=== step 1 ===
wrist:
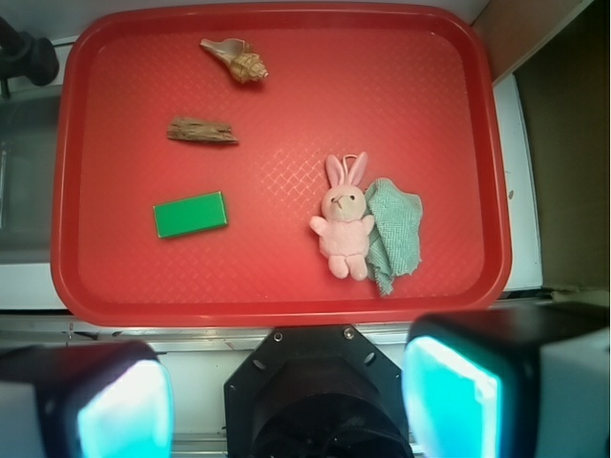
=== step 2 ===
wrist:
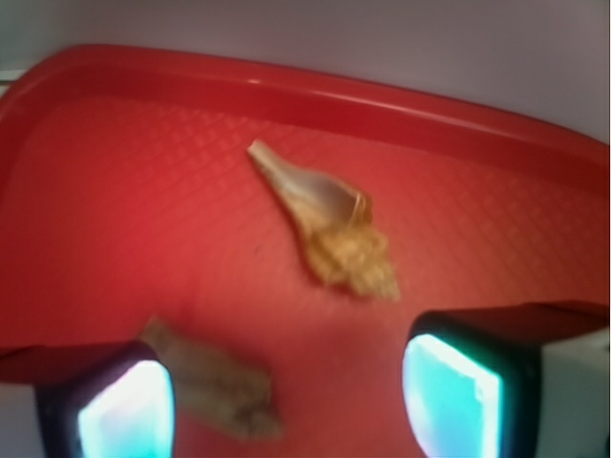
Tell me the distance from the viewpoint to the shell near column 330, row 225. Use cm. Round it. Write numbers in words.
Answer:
Twelve centimetres.
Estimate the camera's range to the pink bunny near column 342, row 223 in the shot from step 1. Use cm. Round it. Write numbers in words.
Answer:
Twenty-five centimetres.
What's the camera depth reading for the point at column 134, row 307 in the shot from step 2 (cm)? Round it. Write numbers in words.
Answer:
Thirteen centimetres.
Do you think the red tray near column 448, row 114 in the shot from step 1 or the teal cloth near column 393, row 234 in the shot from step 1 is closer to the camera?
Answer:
The teal cloth.
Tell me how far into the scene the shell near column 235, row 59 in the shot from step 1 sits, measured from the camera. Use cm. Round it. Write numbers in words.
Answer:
Twenty-seven centimetres.
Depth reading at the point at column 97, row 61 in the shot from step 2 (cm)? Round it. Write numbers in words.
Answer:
Fourteen centimetres.
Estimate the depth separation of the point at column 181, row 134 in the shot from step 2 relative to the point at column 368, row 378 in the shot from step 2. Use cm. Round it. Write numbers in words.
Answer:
Two centimetres.
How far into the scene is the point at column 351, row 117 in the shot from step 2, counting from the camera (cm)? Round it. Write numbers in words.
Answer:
Fourteen centimetres.
